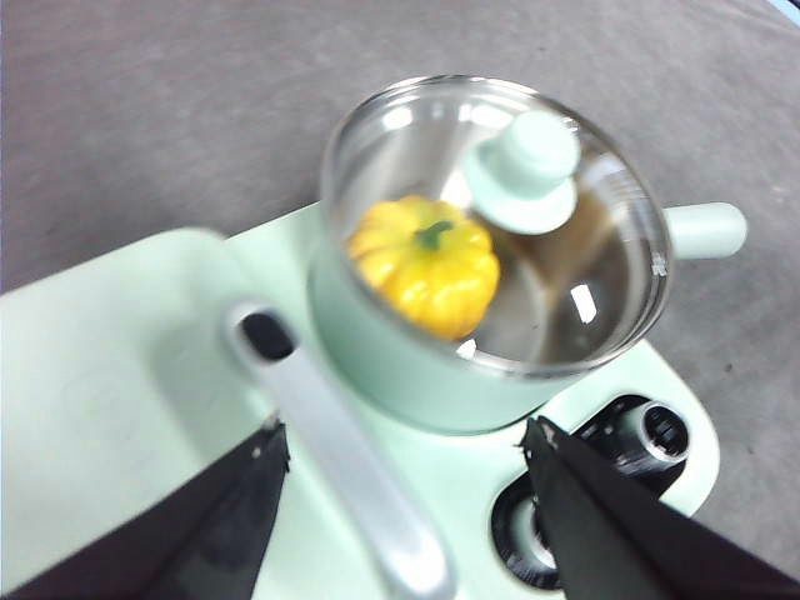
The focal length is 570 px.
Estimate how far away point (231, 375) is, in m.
0.241
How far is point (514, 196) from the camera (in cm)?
22.5
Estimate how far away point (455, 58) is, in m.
0.519
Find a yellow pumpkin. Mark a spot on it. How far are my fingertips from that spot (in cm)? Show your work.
Where the fingertips would meet: at (409, 415), depth ≈ 13.3 cm
Yellow pumpkin: at (425, 268), depth ≈ 27.0 cm
Forward = object depth - fingertip depth = 27.0 - 13.3 = 13.7 cm
Right of the fingertips ≈ 0.8 cm
Down from the fingertips ≈ -4.2 cm
Total distance = √(forward² + right² + down²) = √(13.7² + 0.8² + (-4.2)²) = 14.4 cm
